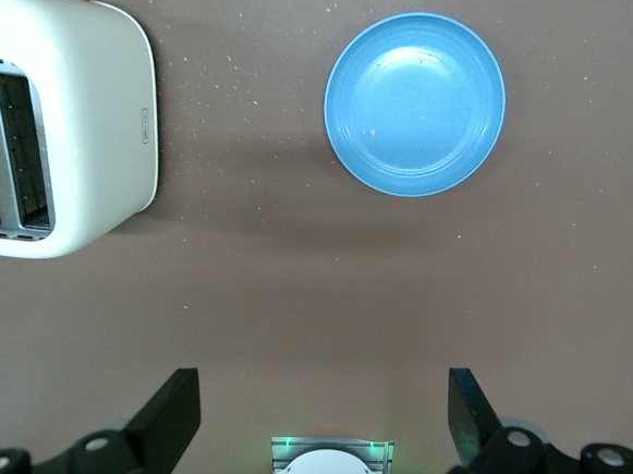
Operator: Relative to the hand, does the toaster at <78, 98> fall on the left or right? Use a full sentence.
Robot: To grasp the toaster at <78, 98>, the jaws have to slide left.
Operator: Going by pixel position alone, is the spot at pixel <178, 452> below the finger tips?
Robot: Yes.
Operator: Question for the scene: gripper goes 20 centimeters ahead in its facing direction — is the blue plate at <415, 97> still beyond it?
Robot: yes
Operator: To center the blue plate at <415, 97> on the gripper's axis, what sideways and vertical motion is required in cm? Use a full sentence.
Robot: Depth aside, aligning with the blue plate at <415, 97> needs a move of 8.1 centimeters right and 16.9 centimeters up.
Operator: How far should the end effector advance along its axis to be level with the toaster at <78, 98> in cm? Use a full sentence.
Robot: The toaster at <78, 98> lies ahead of the gripper tips, along the gripper axis, by 18.6 centimeters.
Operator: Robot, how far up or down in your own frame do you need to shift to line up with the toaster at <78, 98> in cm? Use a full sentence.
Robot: For the arm to point straight at the toaster at <78, 98>, its up/down shift in the gripper's own frame is 14.2 centimeters up.
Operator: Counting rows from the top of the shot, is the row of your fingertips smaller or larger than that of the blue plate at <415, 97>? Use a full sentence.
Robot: The row number is larger for the fingertips.
